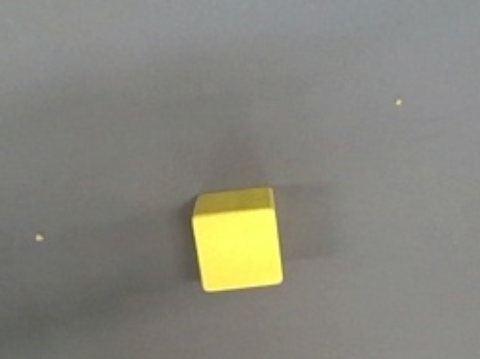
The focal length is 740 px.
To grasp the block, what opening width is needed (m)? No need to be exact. 0.05m
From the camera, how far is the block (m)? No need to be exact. 0.44m
